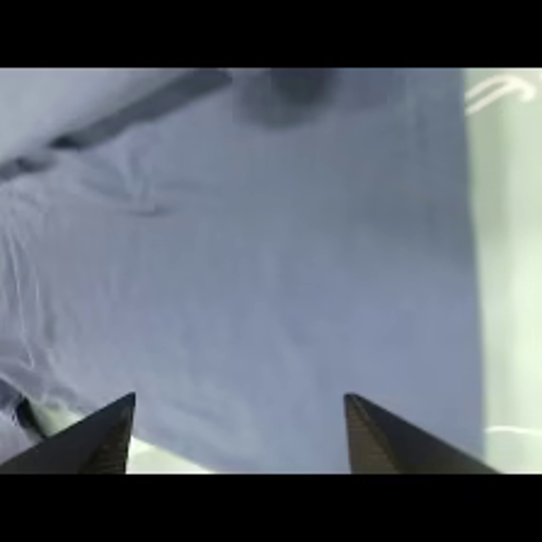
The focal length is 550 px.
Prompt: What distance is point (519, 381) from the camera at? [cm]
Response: 19.7 centimeters

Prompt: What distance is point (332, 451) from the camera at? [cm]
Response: 27.0 centimeters

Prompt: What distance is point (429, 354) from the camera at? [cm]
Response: 21.8 centimeters

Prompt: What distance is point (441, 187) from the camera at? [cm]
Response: 19.2 centimeters

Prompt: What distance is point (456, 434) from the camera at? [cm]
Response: 22.3 centimeters

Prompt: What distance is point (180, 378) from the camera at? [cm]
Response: 33.4 centimeters

